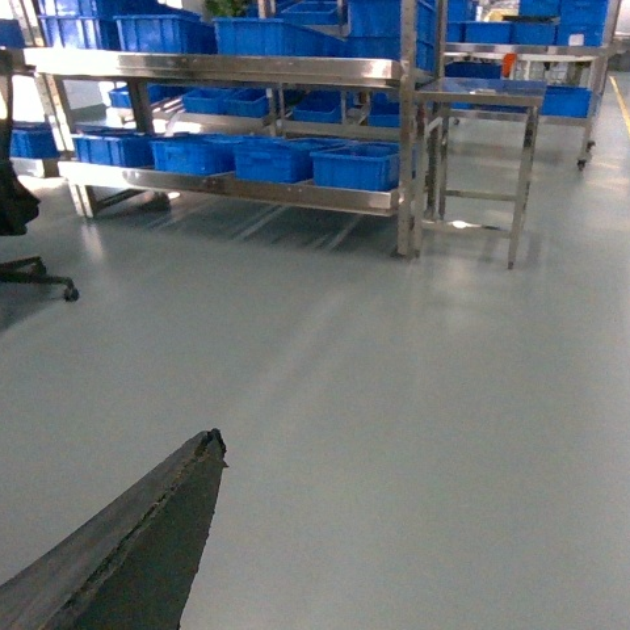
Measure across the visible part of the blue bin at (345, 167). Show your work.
Actual span ≈ 39.9 cm
Edge pixels: (314, 167), (399, 167)
Span in pixels = 399 - 314 = 85 px
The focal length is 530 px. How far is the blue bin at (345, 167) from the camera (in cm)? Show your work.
Distance = focal length * actual span / span in pixels = 530 * 39.9 / 85 = 248.8 cm
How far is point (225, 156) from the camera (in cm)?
273.3
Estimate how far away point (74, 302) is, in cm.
222.7
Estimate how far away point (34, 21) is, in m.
2.588
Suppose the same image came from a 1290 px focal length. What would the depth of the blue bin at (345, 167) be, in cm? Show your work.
Distance = focal length * actual span / span in pixels = 1290 * 39.9 / 85 = 605.5 cm
